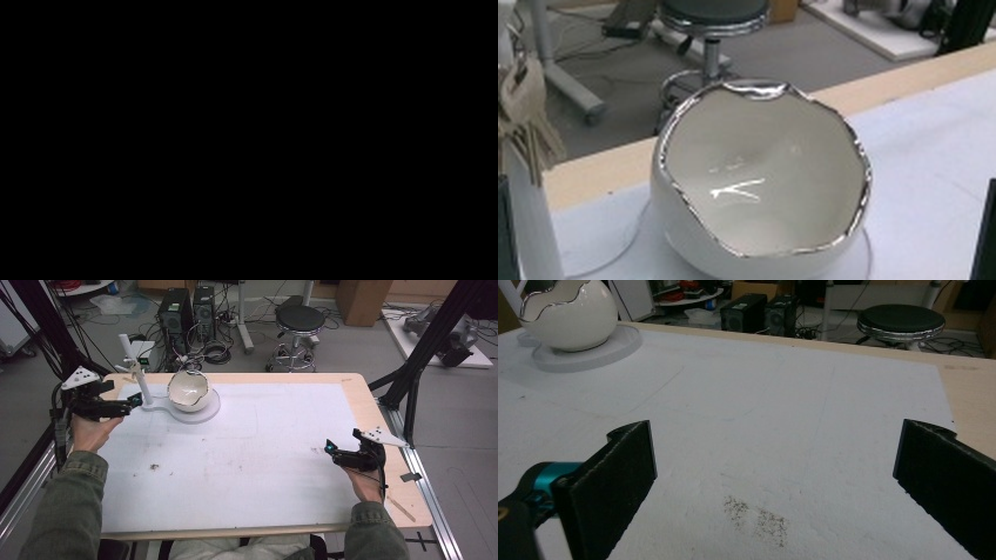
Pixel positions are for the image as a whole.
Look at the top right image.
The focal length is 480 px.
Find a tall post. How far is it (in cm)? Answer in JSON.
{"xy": [536, 236], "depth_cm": 23.4}
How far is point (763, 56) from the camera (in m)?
2.102
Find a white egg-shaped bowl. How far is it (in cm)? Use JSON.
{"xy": [758, 192], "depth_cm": 34.9}
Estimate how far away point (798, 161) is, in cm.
33.9
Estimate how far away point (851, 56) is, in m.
2.138
